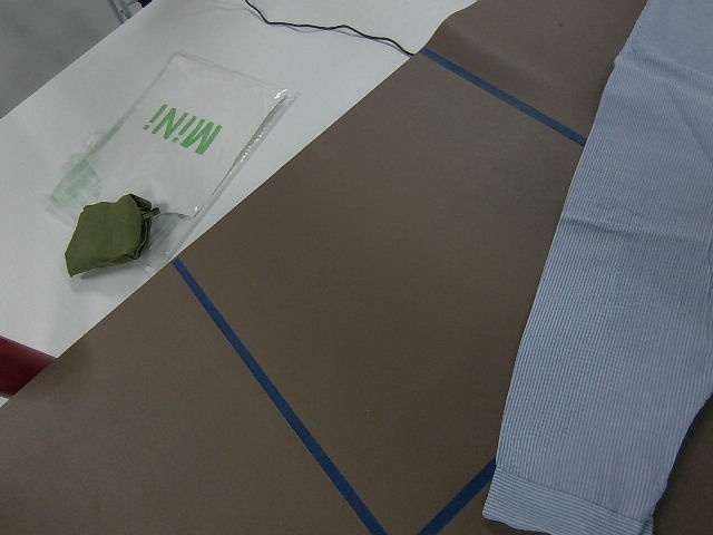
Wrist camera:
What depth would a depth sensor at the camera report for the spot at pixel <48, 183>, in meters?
0.887 meters.

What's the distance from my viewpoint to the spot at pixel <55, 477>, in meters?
0.519 meters.

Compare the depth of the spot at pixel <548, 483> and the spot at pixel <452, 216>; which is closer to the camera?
The spot at pixel <548, 483>.

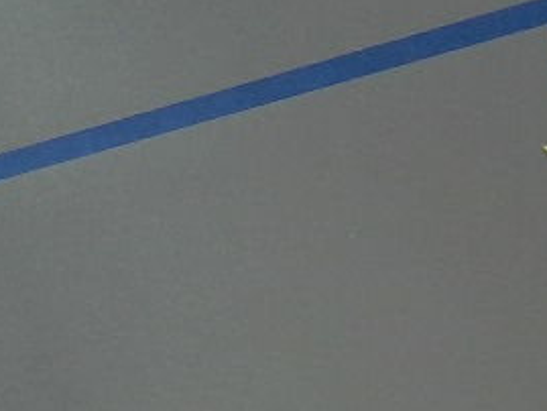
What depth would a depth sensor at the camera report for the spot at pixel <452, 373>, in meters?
0.341 meters.

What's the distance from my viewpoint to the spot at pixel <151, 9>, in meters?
0.383 meters.

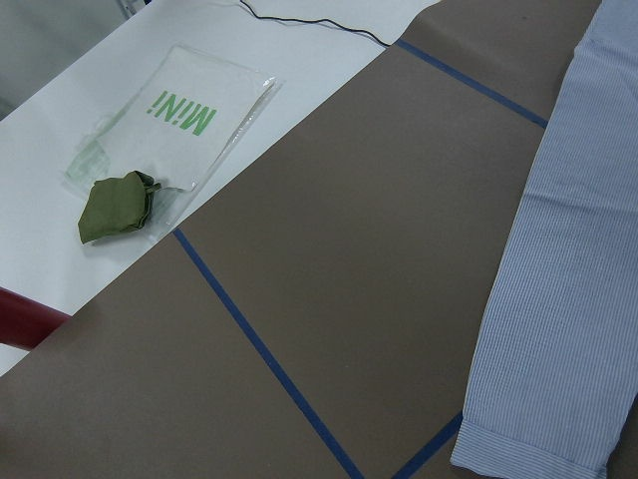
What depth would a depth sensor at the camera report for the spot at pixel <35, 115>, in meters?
0.998 meters.

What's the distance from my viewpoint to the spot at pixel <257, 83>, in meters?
0.841 meters.

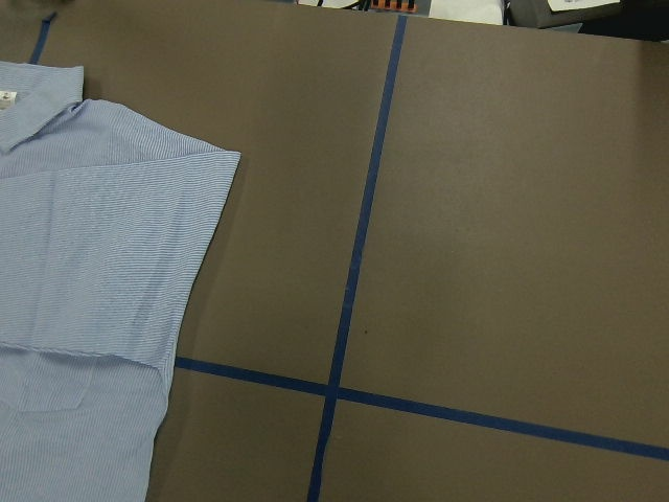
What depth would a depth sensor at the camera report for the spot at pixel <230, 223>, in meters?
0.479 meters.

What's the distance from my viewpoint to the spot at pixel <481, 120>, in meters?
0.487 meters.

